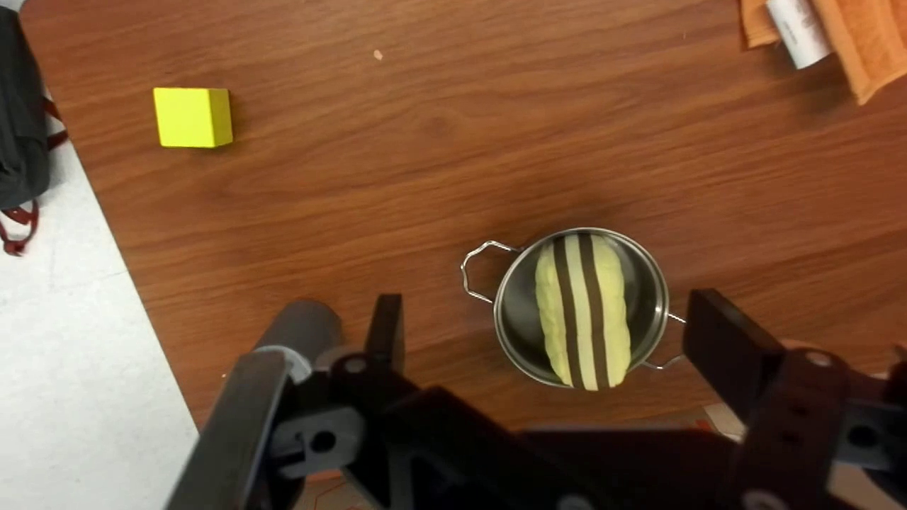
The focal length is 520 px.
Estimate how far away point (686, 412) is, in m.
0.36
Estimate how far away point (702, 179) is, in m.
0.31
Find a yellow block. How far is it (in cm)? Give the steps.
Position in the image: (190, 108)
Opposite edges: (193, 88), (193, 146)
Size in pixels = 146 - 88 = 58 px
Physical size ~ 3.0 cm
Depth = focal length * physical size / size in pixels = 520 * 3.0 / 58 = 26.9 cm
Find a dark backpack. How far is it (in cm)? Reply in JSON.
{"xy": [23, 103], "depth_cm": 98.7}
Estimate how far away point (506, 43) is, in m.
0.29
